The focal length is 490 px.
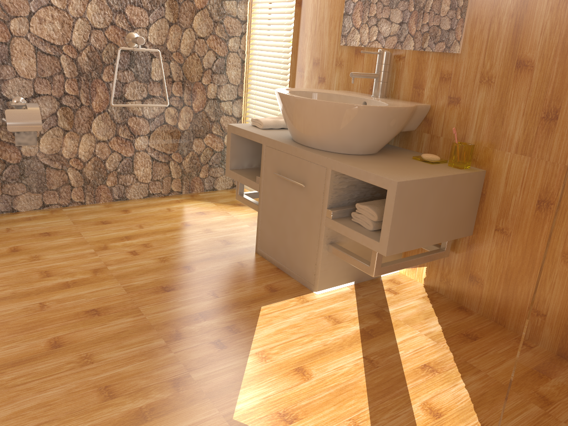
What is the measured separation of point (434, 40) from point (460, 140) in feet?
1.38

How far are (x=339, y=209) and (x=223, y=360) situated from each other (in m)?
0.72

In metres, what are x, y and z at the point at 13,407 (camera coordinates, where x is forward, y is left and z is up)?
(1.30, 0.71, -0.51)

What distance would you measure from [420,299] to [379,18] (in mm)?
1258

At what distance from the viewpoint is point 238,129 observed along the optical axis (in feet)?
7.81

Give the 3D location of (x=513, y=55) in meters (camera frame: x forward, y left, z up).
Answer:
(1.74, -0.81, 0.56)

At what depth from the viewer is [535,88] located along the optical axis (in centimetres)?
169

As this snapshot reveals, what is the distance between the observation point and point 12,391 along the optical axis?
1352mm

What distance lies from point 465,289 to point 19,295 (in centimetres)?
175

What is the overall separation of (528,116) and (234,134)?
133 cm

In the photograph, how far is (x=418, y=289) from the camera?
215cm

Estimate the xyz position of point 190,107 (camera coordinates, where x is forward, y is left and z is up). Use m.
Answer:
(3.01, 0.57, 0.65)

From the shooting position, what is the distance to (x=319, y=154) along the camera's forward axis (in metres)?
1.92

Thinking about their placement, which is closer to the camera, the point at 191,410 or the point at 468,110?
the point at 191,410

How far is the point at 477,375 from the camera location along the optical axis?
5.23 feet

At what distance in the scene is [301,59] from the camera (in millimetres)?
2710

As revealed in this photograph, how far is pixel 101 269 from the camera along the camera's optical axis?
2.09m

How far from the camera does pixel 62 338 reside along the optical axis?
63.2 inches

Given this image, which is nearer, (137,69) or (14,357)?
(14,357)

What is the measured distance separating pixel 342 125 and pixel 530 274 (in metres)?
0.88

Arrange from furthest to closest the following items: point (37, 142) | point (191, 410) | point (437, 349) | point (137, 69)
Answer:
point (137, 69) > point (37, 142) > point (437, 349) > point (191, 410)

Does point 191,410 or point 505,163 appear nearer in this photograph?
point 191,410

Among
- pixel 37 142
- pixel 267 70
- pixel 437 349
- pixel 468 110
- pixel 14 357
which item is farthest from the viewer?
pixel 267 70
